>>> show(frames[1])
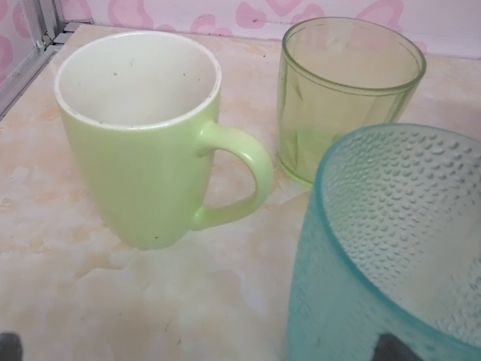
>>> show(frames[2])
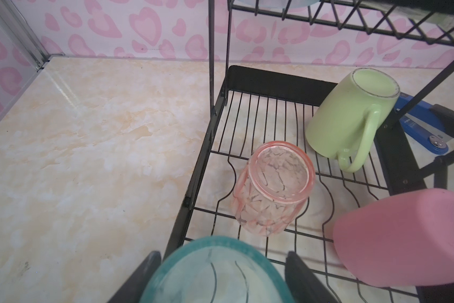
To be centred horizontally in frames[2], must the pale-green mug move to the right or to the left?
Left

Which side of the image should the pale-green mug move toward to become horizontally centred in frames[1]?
Right

